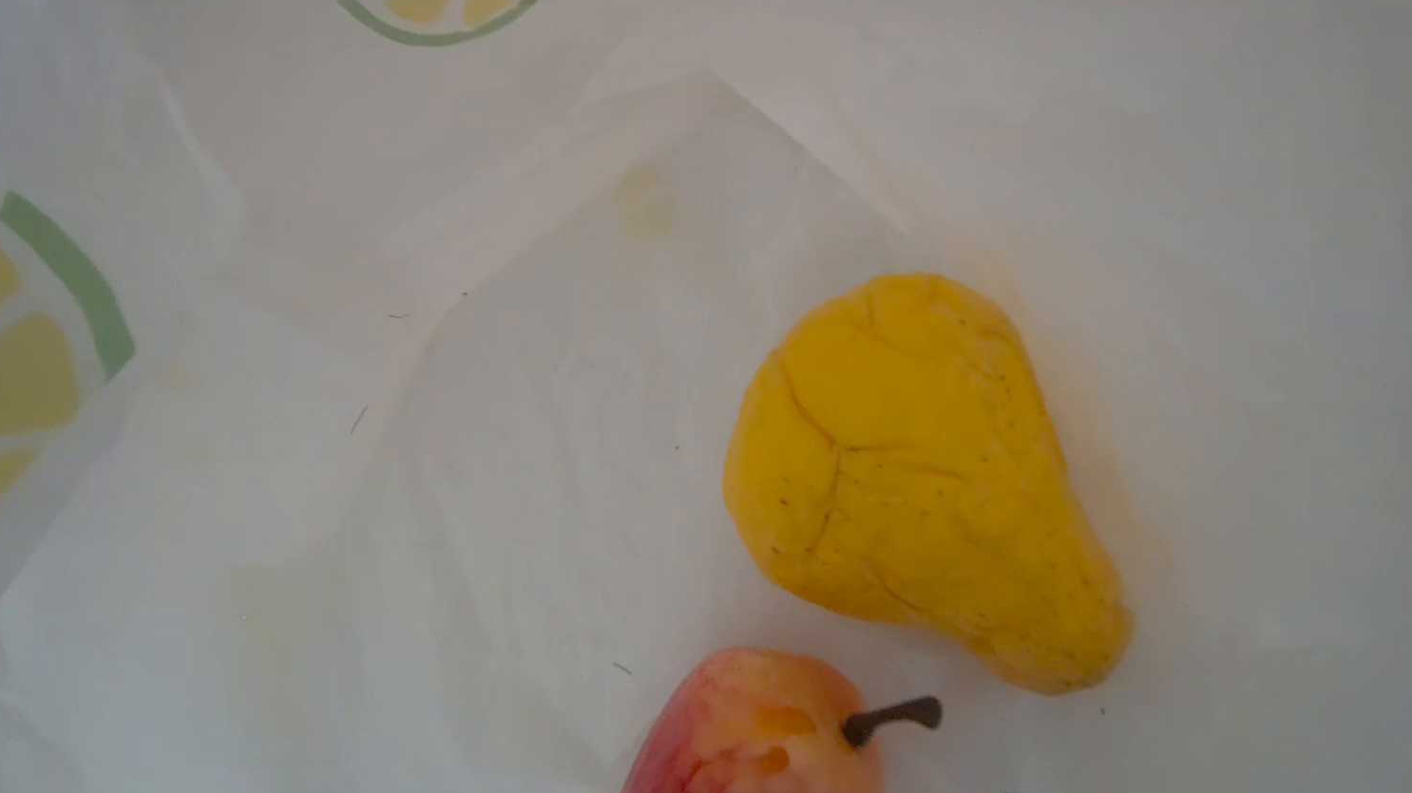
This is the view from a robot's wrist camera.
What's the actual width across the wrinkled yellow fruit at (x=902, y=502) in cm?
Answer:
6.5 cm
